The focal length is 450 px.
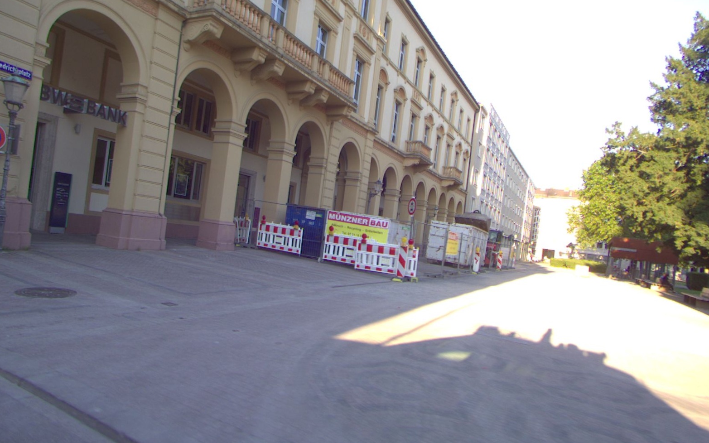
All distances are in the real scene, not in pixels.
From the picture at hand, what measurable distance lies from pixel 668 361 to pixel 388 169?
25171mm

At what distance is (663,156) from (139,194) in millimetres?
24598

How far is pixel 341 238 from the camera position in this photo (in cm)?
1647

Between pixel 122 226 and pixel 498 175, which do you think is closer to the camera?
pixel 122 226

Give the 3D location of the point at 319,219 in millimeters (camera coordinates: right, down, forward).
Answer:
(-1363, -49, 17247)

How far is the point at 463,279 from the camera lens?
18.1 m

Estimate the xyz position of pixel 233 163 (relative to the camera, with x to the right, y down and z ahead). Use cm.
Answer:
(-439, -201, 1601)

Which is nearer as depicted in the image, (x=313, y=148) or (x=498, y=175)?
(x=313, y=148)

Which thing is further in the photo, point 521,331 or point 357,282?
point 357,282

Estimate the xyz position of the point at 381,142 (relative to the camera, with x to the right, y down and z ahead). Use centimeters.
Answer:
(166, -479, 2840)

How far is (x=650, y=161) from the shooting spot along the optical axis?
24.8 meters

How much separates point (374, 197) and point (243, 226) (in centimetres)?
1149

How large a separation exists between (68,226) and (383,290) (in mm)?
11254

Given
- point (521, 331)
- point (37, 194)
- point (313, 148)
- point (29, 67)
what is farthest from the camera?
point (313, 148)

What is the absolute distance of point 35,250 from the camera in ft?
31.4

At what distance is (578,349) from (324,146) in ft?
53.4

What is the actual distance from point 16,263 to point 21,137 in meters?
3.33

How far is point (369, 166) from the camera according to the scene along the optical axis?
2578 centimetres

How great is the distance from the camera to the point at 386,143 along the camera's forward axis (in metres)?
28.9

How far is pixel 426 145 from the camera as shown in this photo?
3296 centimetres

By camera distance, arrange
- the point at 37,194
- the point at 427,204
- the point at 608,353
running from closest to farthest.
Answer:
the point at 608,353, the point at 37,194, the point at 427,204

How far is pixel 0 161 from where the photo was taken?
30.9 ft

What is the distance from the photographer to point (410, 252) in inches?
601
